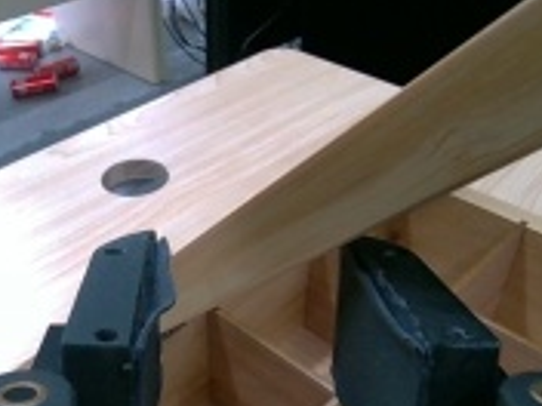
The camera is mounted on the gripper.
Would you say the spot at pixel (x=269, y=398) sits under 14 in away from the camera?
yes

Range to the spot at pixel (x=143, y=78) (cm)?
214.2 cm

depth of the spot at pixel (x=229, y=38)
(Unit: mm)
1619 mm

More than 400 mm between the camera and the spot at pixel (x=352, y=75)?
yes

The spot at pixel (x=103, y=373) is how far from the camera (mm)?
72 mm

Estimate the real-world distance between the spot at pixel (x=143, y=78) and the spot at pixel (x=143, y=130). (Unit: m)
1.664 m

